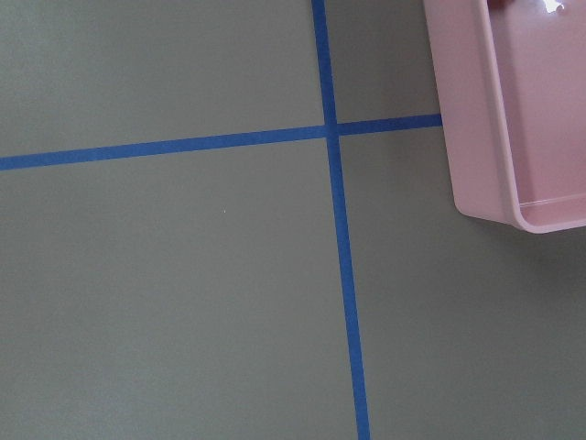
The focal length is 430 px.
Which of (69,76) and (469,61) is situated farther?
(69,76)

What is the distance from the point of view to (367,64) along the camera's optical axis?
33.9cm

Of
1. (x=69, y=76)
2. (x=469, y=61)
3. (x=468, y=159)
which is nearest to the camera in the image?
(x=469, y=61)

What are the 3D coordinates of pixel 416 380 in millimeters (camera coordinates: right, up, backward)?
(99, -128, -345)

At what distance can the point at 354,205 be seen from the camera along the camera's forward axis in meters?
0.34

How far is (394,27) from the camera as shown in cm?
33.9

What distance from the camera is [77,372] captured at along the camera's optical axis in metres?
0.34

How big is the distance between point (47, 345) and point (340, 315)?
232mm

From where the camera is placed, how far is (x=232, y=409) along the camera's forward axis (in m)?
0.34

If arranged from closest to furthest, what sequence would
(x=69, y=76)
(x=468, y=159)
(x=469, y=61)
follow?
(x=469, y=61), (x=468, y=159), (x=69, y=76)

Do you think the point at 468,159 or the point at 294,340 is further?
the point at 294,340

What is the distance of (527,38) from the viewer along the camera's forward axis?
1.119ft

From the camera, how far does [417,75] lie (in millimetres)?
340

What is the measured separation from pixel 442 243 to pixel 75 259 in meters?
0.29

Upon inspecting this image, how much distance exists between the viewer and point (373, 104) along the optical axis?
340mm

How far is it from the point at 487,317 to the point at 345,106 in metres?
0.21

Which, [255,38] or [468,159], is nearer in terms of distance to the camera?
[468,159]

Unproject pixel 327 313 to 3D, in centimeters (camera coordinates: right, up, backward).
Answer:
(2.7, -7.3, -34.2)

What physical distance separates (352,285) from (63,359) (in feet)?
0.77

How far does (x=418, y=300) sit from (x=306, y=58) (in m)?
0.21

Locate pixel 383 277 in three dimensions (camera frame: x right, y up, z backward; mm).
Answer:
(72, -44, -343)

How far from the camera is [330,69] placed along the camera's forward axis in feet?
1.11

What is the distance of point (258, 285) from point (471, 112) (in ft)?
0.65
